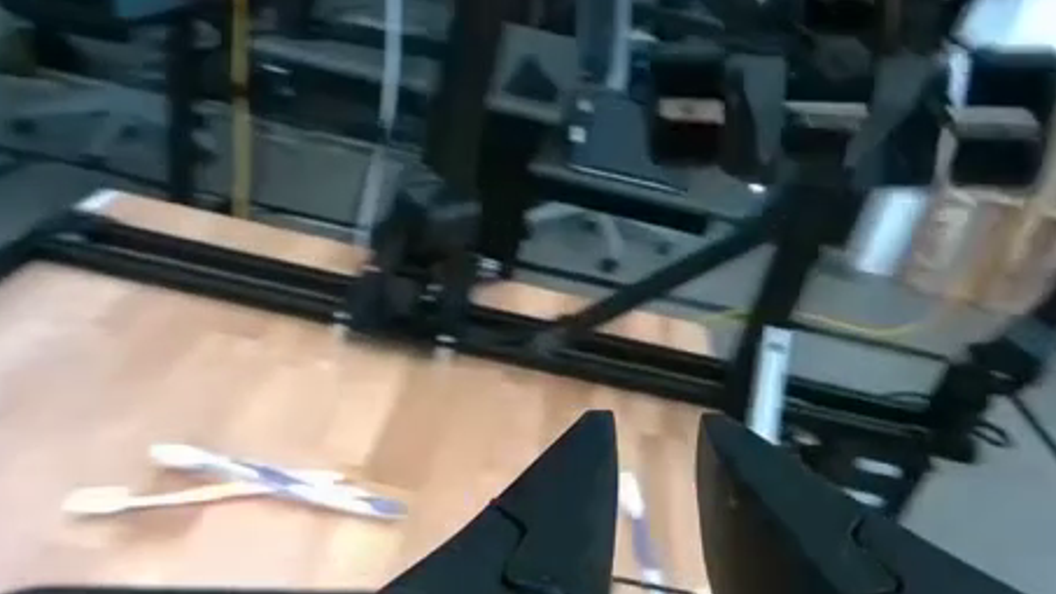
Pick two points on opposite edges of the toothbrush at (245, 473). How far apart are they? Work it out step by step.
True span ≈ 20.0 cm
Edges: (149, 454), (405, 505)
Span in pixels = √((405 − 149)² + (505 − 454)²) = 261 px
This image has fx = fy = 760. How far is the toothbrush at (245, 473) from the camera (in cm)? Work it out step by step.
Depth = focal length × true span ÷ span in pixels = 760 × 20.0 ÷ 261 = 58.2 cm
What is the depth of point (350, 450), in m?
0.64
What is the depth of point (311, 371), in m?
0.71
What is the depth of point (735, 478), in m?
0.08
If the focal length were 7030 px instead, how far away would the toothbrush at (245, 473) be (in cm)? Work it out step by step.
Depth = focal length × true span ÷ span in pixels = 7030 × 20.0 ÷ 261 = 538.7 cm
